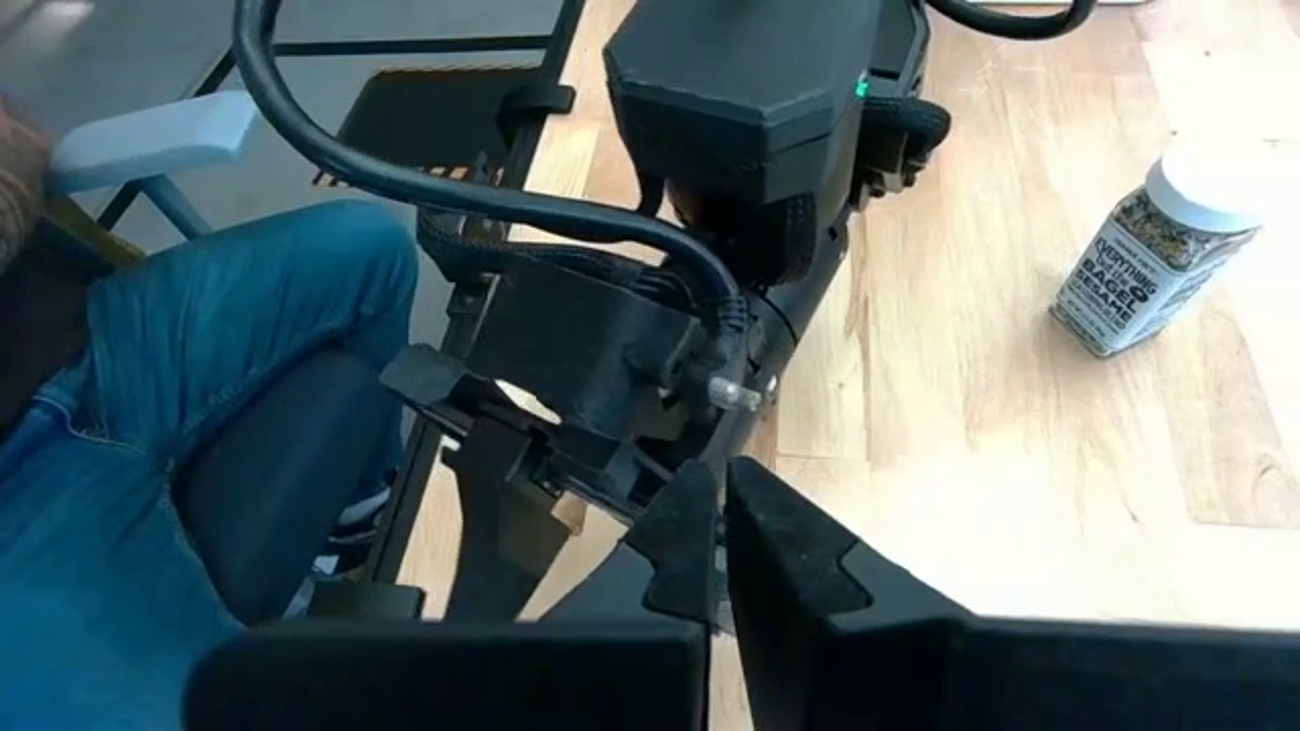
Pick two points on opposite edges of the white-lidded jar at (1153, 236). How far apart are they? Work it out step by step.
Actual span ≈ 5.2 cm
Edges: (1120, 203), (1202, 285)
Span in the image = √((1202 − 1120)² + (285 − 203)²) = 116 px
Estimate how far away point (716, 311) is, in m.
0.17
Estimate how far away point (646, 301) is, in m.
0.16
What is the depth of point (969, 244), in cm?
38.8
